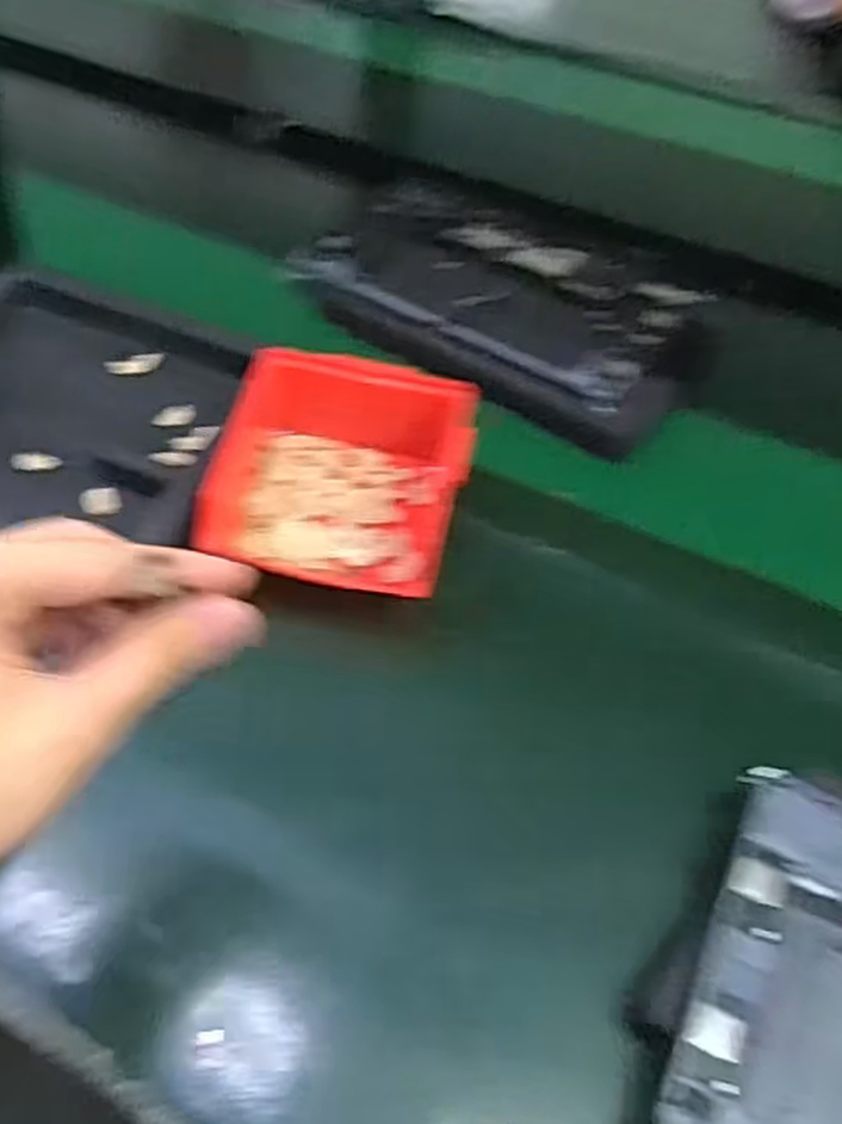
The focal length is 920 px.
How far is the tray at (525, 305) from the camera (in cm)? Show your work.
Edges: (315, 241), (669, 414)
Physical size ≈ 29.1 cm
Apparent size = √((669 - 315)² + (414 - 241)²) = 394 px
Depth = focal length · physical size / apparent size = 920 · 29.1 / 394 = 67.9 cm
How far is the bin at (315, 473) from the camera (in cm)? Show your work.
Edges: (215, 444), (455, 506)
Physical size ≈ 14.3 cm
Apparent size = √((455 - 215)² + (506 - 444)²) = 248 px
Depth = focal length · physical size / apparent size = 920 · 14.3 / 248 = 53.0 cm
